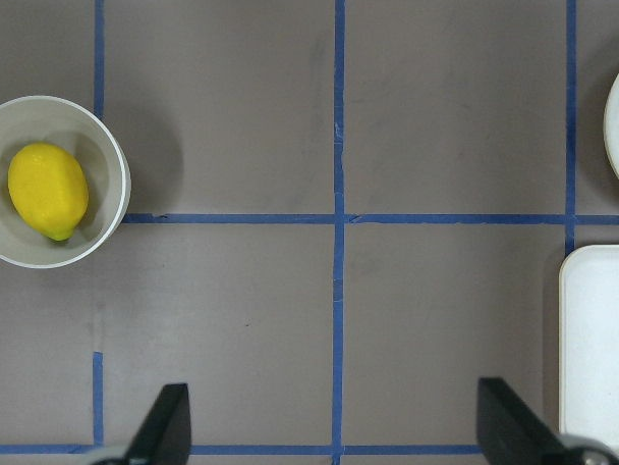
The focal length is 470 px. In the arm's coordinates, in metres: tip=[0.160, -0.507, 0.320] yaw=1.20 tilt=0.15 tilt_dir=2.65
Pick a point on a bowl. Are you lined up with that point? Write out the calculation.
Bowl: pixel (24, 120)
Where the gripper would land: (305, 291)
Offset right in the image ≈ -0.255 m
Offset up in the image ≈ 0.167 m
Image right, in the arm's axes = (cos(yaw), sin(yaw)) = (cos(1.20), sin(1.20)) = (0.362, 0.932)
Image up, in the arm's axes = (-sin(yaw), cos(yaw)) = (-0.932, 0.362)
Move = offset right * image right + offset up * image up = -0.255 * (0.362, 0.932) + 0.167 * (-0.932, 0.362) = (-0.248, -0.177) m
Goal = tip + move = (0.160, -0.507) + (-0.248, -0.177) = (-0.088, -0.684) m
Length of the move = sqrt((-0.248)^2 + (-0.177)^2) = 0.305 m
Lined up (within 0.02 m)? 0.305 >= 0.02, so no
